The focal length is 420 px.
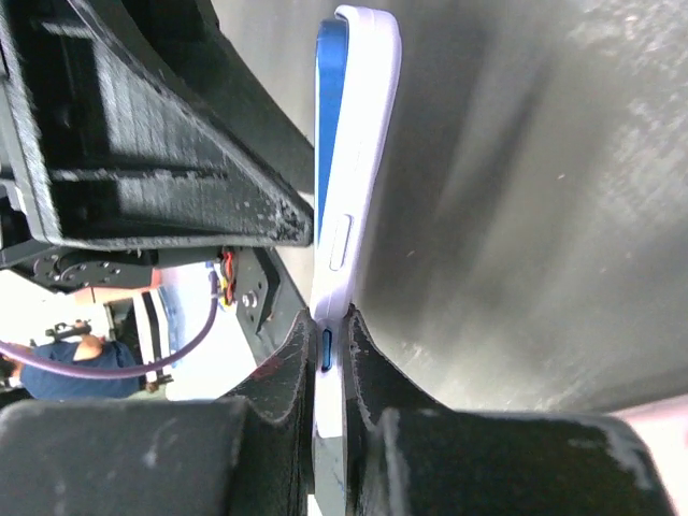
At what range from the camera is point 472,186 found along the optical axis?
14.7 cm

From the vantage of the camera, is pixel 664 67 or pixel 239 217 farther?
pixel 239 217

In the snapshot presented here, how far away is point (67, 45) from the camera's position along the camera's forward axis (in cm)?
11.4

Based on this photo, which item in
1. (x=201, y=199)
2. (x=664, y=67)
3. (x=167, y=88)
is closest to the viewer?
(x=664, y=67)

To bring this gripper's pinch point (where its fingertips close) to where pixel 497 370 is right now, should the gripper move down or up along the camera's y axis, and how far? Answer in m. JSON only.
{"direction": "down", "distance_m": 0.019}

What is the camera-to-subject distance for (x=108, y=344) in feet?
8.544

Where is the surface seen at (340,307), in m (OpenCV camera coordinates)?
(-0.001, 0.014, 0.129)

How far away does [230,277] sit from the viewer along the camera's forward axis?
0.367 metres

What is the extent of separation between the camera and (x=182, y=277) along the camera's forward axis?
22.70 inches

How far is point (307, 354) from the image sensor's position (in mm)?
104

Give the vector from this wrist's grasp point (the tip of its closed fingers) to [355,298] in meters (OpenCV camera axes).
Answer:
(0.010, -0.001, 0.075)

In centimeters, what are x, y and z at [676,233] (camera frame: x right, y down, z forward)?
(7.9, -0.7, 9.9)

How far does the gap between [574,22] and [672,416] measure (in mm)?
101

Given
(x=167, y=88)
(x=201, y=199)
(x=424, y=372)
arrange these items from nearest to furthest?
(x=167, y=88)
(x=201, y=199)
(x=424, y=372)

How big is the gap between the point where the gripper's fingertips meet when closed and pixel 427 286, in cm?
4.7

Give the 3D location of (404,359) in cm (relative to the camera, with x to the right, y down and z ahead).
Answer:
(2.8, 4.6, 19.7)

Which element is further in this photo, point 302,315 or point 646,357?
point 302,315

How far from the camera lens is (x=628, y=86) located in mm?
102

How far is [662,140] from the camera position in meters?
0.098

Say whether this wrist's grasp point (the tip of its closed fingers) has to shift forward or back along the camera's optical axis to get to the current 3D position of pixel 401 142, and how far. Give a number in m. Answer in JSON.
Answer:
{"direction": "forward", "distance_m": 0.024}

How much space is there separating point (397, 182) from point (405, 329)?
0.218ft

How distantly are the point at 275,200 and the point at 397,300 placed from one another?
0.269ft

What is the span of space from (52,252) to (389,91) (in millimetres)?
260

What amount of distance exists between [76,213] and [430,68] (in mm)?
130

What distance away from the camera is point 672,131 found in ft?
0.316

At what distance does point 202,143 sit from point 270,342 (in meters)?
0.223

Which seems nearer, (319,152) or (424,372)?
(319,152)
